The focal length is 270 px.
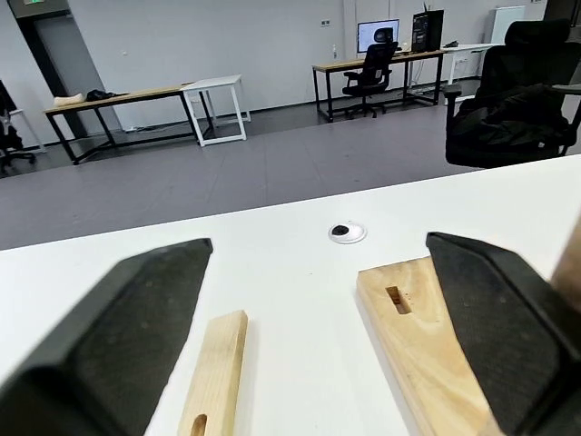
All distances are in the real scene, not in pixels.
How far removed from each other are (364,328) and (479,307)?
0.226 metres

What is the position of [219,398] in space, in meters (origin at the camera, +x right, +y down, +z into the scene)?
(-0.069, 0.138, 0.229)

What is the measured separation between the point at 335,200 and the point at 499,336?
46.0cm

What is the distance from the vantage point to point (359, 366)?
0.250m

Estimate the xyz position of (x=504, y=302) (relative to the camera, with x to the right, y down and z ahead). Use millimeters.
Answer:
(44, 15, 60)

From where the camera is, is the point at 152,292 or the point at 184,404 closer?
the point at 152,292

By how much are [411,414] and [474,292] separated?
0.190 m

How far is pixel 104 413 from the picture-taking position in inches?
2.06

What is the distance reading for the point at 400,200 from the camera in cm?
49.1

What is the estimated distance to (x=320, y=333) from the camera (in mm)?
284

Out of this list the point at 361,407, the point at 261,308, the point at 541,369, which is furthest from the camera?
the point at 261,308

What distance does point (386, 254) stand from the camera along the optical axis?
14.85 inches

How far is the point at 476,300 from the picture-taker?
0.232 ft

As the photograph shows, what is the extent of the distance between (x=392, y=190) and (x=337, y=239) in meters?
0.181

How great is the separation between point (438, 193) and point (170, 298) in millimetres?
516

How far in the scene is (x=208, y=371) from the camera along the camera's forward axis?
25.1 cm

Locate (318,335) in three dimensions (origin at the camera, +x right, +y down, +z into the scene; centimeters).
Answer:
(1.6, 10.6, 28.2)

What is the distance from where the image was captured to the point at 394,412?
0.707ft

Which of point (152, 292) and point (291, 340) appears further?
point (291, 340)

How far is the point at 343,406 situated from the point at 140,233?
0.456 meters

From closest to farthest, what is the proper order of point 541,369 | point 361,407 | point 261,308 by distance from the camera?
1. point 541,369
2. point 361,407
3. point 261,308

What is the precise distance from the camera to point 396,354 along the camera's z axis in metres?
0.236

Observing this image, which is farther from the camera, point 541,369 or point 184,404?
point 184,404
